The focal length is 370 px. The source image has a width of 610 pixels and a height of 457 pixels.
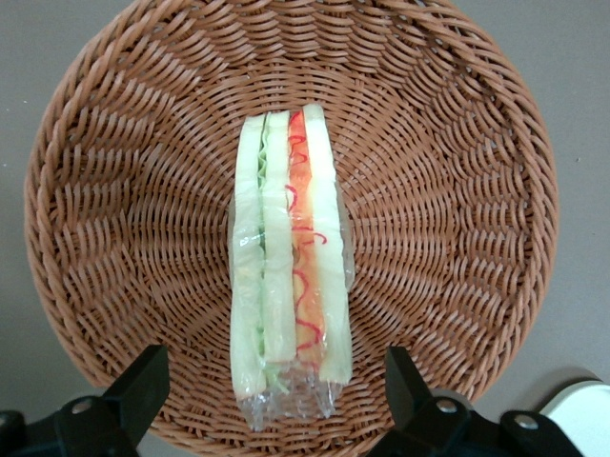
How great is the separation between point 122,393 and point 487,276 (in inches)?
8.17

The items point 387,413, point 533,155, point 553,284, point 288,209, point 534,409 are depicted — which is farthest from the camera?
point 534,409

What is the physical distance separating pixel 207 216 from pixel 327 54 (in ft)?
0.409

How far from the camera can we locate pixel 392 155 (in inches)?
9.16

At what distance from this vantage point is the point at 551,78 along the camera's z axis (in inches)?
9.59

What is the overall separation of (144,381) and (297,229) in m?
0.082

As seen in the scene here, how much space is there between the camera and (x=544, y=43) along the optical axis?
0.239 metres

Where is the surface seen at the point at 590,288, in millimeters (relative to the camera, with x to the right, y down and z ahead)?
(213, 41, 276)

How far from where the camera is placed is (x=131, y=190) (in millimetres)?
238

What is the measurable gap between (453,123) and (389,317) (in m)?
0.134

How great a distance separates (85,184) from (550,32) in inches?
11.94

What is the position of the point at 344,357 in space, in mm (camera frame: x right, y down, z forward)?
(14, 49, 145)

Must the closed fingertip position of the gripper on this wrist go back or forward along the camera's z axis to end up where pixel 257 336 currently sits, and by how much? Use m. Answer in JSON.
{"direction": "back", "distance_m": 0.020}

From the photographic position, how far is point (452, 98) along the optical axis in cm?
20.7

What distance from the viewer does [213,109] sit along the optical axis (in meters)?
0.225

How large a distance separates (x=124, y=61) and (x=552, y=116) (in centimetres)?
26.6

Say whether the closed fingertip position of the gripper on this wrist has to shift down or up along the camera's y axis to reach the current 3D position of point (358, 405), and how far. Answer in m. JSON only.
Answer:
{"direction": "down", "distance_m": 0.064}

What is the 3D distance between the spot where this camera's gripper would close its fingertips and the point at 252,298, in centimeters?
3.1

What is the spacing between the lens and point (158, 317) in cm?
25.2

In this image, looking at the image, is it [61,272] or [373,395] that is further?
[373,395]

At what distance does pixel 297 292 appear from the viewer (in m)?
0.150

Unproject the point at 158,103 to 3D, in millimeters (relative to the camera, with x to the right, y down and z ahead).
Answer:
(-88, -77, 217)

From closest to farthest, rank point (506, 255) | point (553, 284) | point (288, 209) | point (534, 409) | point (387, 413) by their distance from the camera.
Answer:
point (288, 209), point (506, 255), point (387, 413), point (553, 284), point (534, 409)

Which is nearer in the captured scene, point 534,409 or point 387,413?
point 387,413

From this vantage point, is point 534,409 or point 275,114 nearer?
point 275,114

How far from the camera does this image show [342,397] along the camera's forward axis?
0.842ft

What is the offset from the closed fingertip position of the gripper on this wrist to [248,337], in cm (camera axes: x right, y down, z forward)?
(-1.1, -1.2, -2.0)
